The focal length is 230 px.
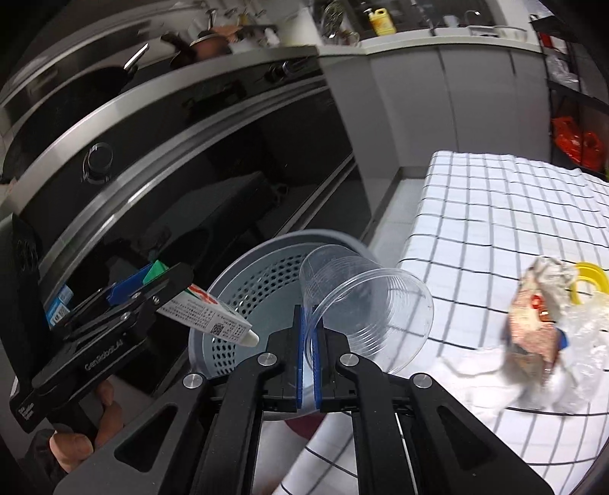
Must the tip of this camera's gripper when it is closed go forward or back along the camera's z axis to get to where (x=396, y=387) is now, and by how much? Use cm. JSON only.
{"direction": "back", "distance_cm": 6.0}

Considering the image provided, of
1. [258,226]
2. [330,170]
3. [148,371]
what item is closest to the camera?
[148,371]

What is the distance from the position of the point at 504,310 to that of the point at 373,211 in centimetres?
82.8

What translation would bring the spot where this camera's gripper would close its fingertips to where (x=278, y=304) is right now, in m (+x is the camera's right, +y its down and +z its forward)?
(-0.052, 0.045, 0.294)

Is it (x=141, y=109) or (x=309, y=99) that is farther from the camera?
(x=309, y=99)

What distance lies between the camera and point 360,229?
0.866 m

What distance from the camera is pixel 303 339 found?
0.097m

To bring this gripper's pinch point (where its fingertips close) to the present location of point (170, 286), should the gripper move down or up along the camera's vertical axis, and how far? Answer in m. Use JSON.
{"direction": "up", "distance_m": 0.020}

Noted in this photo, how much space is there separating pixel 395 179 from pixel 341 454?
4.106 ft

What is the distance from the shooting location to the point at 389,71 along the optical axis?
31.27 inches

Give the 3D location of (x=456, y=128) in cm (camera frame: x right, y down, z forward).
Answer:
(72.6, -63.5, 82.8)

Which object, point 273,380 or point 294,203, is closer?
point 273,380

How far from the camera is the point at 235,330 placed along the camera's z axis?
0.202 meters

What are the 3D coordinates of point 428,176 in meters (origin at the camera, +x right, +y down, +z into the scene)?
(0.238, -0.163, 0.389)

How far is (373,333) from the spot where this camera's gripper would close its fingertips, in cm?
5.0

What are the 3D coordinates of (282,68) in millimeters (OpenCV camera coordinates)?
(-56, -449, 410)

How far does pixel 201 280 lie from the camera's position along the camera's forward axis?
40.3cm

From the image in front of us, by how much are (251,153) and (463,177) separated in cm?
41.9

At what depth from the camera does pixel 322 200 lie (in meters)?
0.652

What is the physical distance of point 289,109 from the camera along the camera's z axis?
491 mm

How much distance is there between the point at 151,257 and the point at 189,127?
0.752 feet

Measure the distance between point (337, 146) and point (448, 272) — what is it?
0.579 m

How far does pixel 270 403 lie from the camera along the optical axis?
6.6cm

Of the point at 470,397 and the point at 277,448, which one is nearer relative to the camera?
the point at 470,397

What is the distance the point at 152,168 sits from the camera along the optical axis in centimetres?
29.1

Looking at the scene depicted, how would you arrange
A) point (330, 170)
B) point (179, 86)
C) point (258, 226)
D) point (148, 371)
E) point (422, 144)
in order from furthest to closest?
1. point (422, 144)
2. point (330, 170)
3. point (258, 226)
4. point (148, 371)
5. point (179, 86)

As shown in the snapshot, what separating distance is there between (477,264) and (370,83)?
3.318 feet
